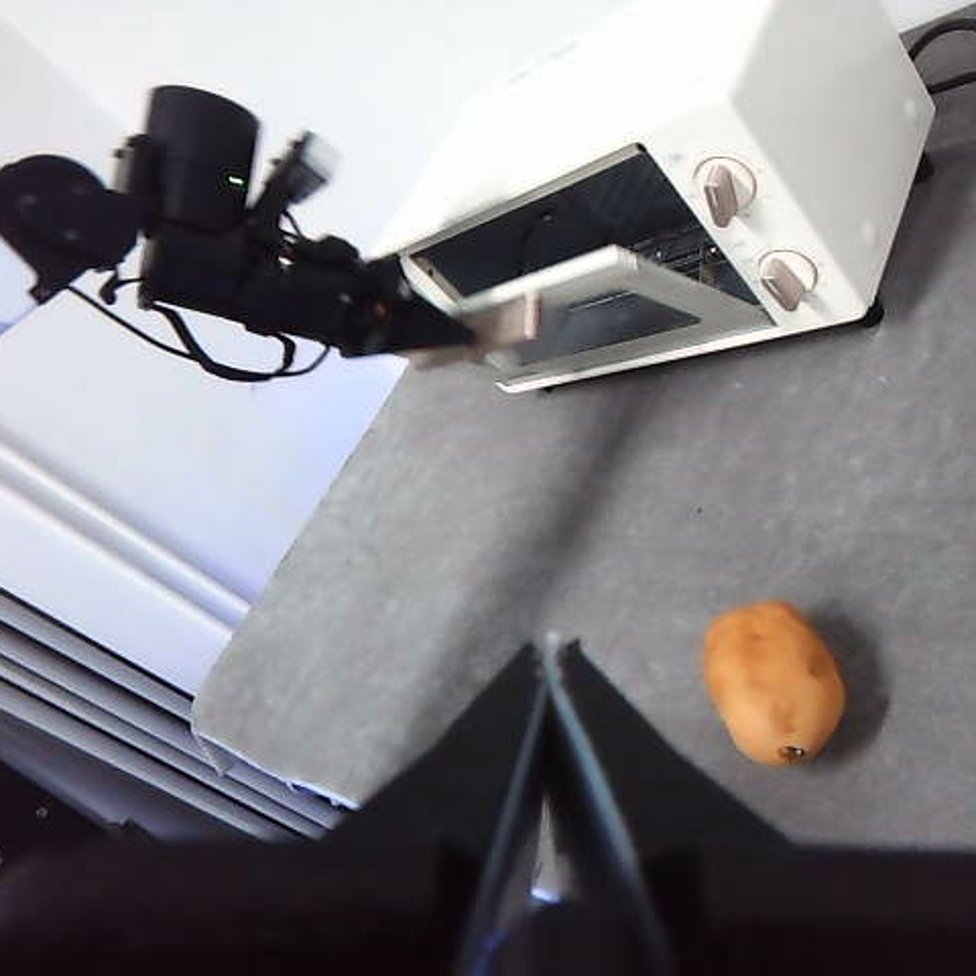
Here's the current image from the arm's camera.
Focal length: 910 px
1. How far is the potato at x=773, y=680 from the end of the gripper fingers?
32.0 cm
